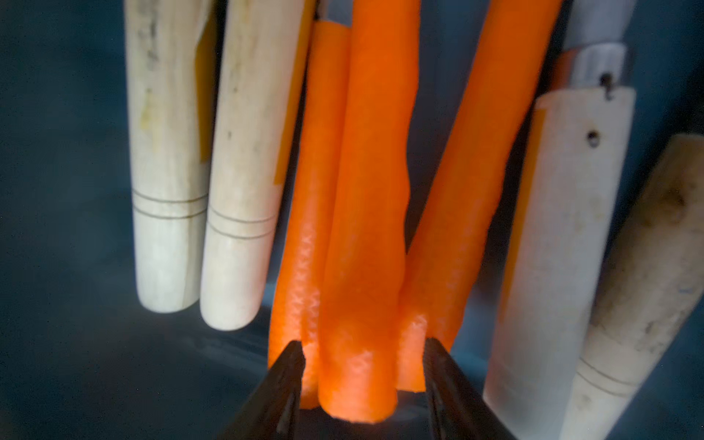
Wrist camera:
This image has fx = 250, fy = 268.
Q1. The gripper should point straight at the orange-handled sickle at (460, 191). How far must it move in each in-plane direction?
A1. You'd go 3.2 cm to the right and 6.0 cm up.

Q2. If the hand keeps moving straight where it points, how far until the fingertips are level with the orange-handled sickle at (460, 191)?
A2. Roughly 0.9 cm ahead of the tips.

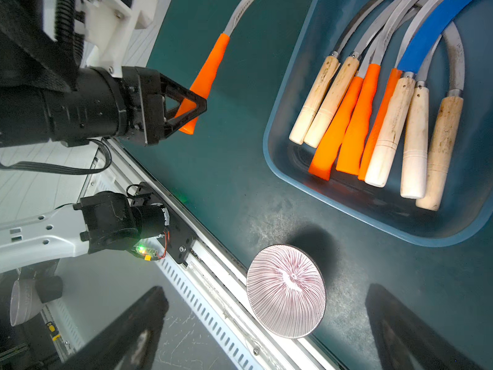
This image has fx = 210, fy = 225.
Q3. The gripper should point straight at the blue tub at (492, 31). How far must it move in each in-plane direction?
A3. You'd go 27.6 cm to the right and 12.8 cm up.

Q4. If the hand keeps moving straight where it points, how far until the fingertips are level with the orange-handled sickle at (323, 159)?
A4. Roughly 22.0 cm ahead of the tips.

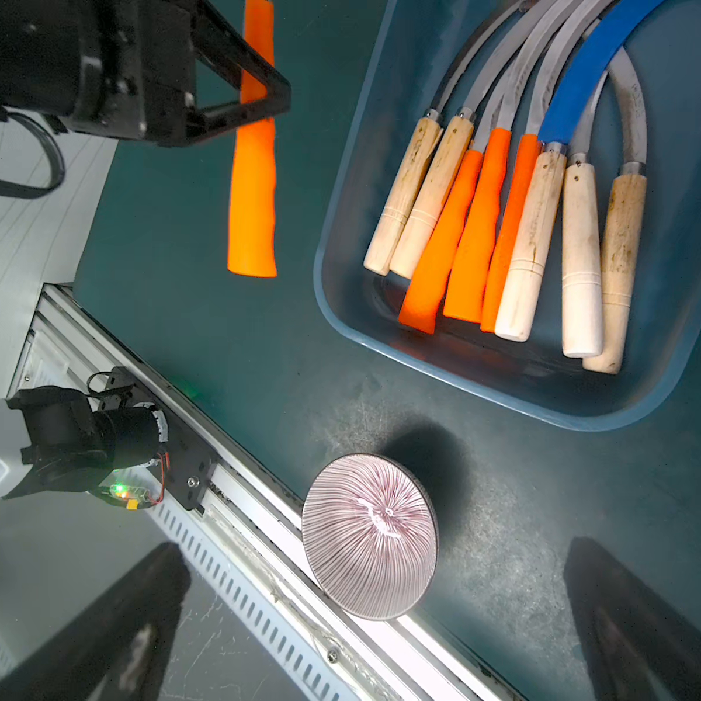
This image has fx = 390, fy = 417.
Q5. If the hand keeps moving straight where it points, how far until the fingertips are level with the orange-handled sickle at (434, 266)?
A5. Roughly 25.1 cm ahead of the tips.

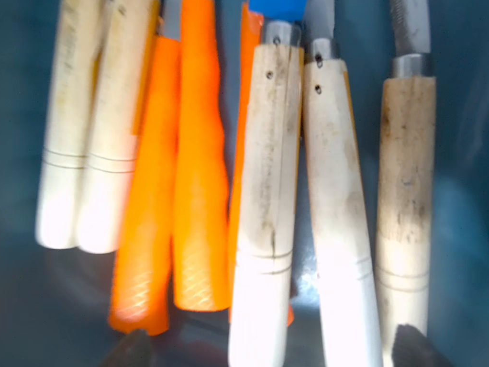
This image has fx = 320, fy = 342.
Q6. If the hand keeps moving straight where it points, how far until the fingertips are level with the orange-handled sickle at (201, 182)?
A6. Roughly 7.7 cm ahead of the tips.

